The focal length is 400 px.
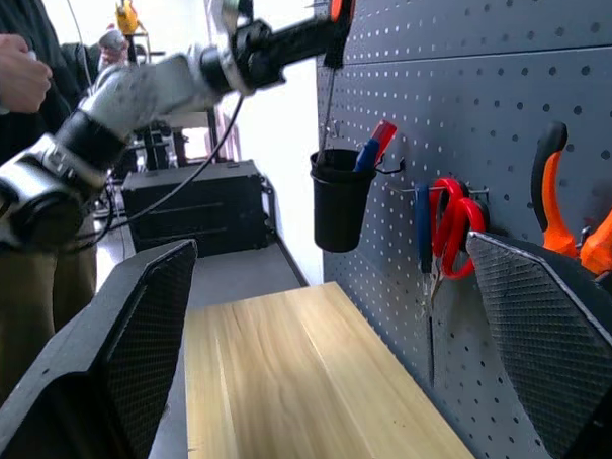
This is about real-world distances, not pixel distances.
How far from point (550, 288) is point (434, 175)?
1.165 ft

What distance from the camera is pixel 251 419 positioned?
477 mm

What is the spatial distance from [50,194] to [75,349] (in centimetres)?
35.3

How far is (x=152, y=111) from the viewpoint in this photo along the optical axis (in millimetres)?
383

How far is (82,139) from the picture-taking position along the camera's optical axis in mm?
370

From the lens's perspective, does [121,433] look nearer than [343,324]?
Yes

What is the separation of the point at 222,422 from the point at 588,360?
0.485 m

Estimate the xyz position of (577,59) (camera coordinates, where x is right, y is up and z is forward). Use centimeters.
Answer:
(16.5, 10.4, 24.4)

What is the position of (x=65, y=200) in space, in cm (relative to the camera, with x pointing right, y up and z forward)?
(-22.2, 2.7, 35.9)

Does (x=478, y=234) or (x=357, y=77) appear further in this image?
(x=357, y=77)

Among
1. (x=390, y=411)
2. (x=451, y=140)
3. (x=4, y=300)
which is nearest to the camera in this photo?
(x=451, y=140)

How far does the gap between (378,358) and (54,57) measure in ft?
3.122

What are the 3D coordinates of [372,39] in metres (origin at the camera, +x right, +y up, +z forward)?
(0.081, 0.231, 0.482)

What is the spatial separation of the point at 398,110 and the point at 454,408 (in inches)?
13.51

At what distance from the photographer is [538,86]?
27.4 centimetres

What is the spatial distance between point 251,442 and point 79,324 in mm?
444

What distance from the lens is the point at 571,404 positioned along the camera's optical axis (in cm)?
6.9

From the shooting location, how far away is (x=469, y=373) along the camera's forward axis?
0.429 m

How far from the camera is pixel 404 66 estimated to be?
1.397ft

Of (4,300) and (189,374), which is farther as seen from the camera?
(4,300)

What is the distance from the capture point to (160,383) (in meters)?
0.076

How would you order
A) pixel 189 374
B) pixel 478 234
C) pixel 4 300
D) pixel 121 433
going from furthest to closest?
pixel 4 300
pixel 189 374
pixel 478 234
pixel 121 433

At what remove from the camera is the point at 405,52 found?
1.375 ft
